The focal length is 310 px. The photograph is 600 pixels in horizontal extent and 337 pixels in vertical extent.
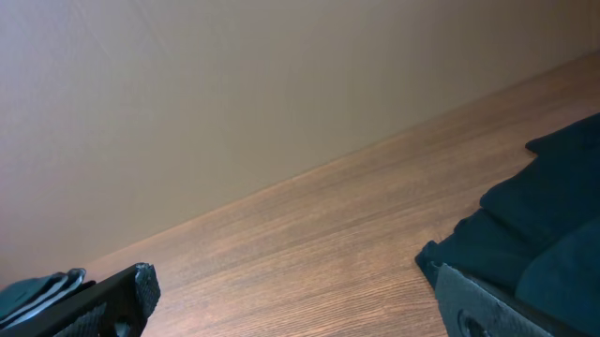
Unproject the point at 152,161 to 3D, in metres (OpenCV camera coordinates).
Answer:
(-0.304, -0.013, 0.637)

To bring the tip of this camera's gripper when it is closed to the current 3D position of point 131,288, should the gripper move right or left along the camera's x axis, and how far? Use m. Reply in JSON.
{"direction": "left", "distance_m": 0.046}

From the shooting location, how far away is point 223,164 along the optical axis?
2.092 ft

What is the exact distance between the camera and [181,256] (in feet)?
1.864

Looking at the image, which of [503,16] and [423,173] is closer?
[423,173]

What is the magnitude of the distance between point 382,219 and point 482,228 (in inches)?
5.22

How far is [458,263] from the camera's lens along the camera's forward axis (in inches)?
10.37

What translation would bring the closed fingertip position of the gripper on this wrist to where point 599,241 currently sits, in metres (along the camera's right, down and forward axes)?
(0.231, 0.022, 0.136)

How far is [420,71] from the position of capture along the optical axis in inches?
21.59

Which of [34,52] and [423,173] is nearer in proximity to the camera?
[423,173]

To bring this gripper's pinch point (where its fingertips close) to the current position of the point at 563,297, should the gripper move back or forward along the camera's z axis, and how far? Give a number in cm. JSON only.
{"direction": "forward", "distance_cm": 11.4}

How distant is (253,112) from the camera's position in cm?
58.7

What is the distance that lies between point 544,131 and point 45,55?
2.669ft

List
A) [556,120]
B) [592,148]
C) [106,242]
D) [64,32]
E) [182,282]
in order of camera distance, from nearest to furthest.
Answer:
1. [592,148]
2. [556,120]
3. [182,282]
4. [64,32]
5. [106,242]

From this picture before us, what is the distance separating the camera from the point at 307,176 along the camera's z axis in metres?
0.618

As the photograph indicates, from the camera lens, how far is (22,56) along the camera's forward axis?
545 millimetres

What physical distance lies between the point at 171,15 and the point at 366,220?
0.463m

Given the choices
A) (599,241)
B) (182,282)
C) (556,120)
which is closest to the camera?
(599,241)

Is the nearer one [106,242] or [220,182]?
[220,182]

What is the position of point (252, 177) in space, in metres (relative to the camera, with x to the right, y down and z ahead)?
(-0.095, 0.021, 0.650)

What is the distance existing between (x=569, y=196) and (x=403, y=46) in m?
0.356

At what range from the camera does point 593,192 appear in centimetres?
26.5

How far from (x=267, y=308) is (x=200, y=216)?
38.5cm

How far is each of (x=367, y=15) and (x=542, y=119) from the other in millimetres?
308

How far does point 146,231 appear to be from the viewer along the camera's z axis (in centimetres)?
72.0

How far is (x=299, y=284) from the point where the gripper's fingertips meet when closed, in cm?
29.3

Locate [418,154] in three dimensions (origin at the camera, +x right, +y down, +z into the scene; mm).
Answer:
(199, -21, 497)
